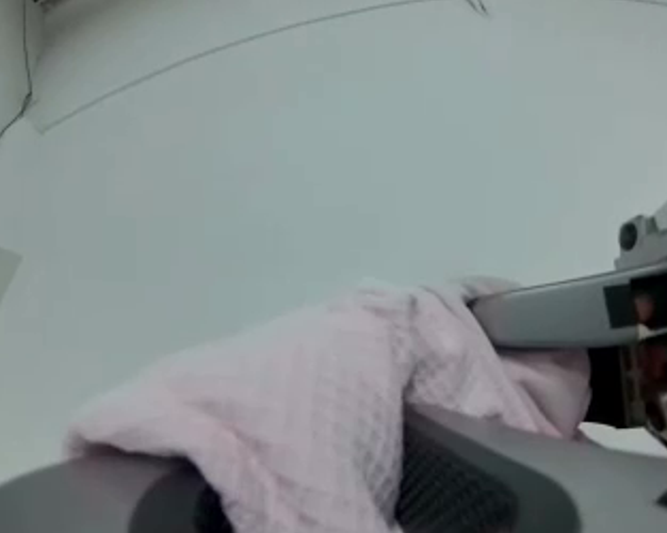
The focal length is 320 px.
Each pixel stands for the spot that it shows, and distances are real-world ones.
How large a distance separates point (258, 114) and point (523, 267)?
74.7 centimetres

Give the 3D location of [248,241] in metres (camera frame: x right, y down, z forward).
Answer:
(-0.189, -0.054, 0.698)

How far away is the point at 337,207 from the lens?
0.705 m

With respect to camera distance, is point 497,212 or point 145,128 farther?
point 145,128

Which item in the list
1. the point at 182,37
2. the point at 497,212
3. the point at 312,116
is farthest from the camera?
the point at 182,37

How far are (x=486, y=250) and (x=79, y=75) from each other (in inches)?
56.54

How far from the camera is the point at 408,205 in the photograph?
694 millimetres

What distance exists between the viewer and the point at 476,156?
0.712 m

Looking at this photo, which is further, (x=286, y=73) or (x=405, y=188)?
(x=286, y=73)

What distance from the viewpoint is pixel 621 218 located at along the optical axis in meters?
0.646

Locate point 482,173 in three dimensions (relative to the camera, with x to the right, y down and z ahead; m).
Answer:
(0.355, -0.219, 0.702)

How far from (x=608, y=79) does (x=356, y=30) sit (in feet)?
2.762

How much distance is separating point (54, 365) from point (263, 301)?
1.871 feet

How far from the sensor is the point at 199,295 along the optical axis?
0.675 metres

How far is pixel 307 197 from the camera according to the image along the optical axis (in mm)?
715

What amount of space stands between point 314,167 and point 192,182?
304mm

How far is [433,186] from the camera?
701 millimetres

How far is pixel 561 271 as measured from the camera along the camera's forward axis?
25.00 inches

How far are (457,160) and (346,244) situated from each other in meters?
0.338

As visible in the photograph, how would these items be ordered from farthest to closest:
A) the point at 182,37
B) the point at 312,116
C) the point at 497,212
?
the point at 182,37, the point at 312,116, the point at 497,212

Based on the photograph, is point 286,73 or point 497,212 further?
point 286,73

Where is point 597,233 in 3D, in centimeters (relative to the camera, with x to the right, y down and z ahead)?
(64.5, -7.4, 64.7)

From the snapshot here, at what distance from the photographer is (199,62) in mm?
844
